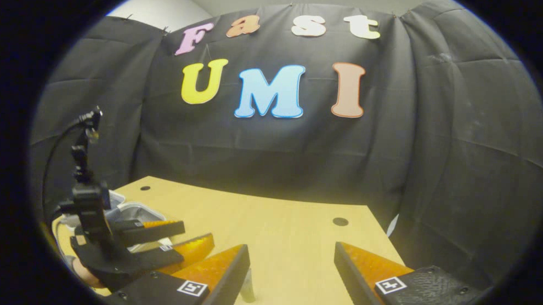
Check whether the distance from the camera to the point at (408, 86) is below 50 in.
Yes
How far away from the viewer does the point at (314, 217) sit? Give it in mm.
Somewhere near 531 mm.
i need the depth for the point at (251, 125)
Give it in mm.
It's 821 mm away.
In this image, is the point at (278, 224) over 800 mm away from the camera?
No
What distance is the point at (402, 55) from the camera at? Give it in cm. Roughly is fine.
57 cm from the camera.
